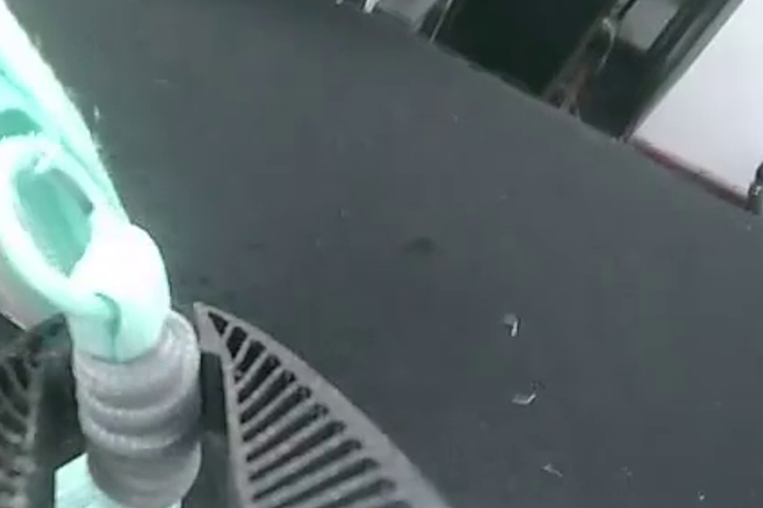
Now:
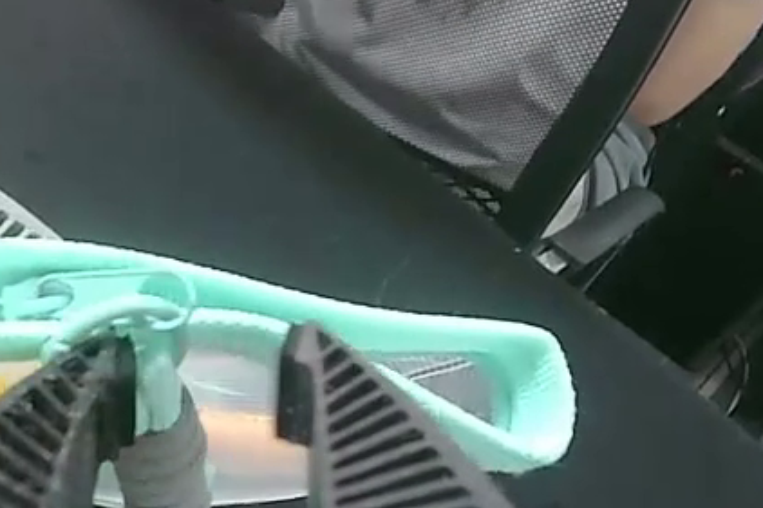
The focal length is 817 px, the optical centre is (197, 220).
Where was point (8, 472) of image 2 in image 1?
on the gripper
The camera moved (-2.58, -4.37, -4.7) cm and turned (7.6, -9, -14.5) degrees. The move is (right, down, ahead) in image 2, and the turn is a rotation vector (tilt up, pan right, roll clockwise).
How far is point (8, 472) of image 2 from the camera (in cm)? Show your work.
Match in image 1: it moves with the camera, so can't triangulate
Estimated depth ≈ 9.3 cm
